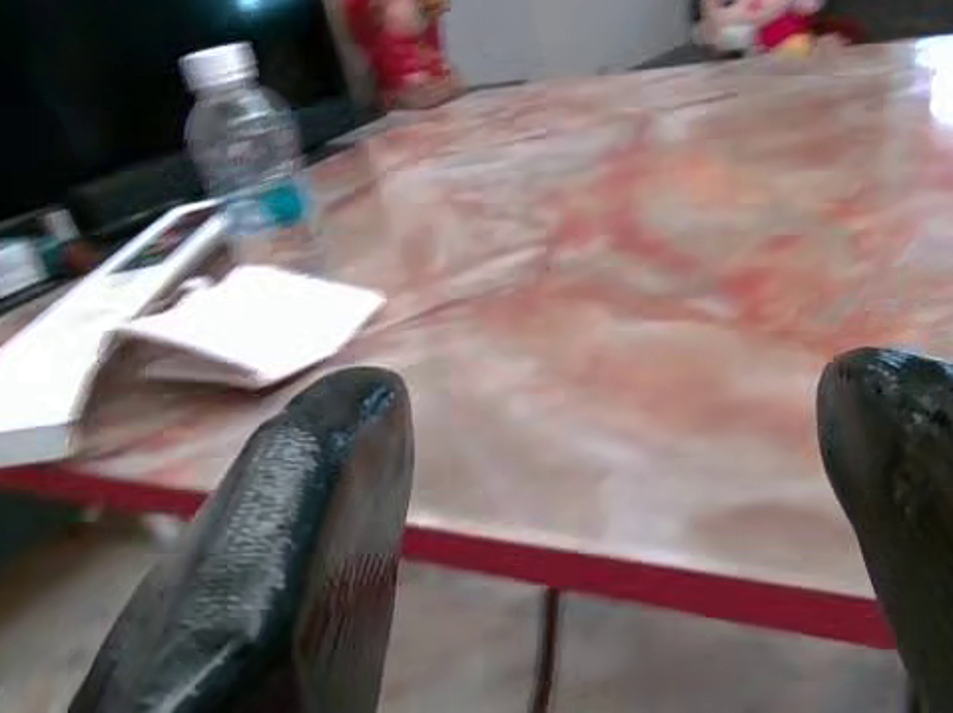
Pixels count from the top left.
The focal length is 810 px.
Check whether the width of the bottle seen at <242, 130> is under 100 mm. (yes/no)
yes
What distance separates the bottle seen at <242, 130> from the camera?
442 mm
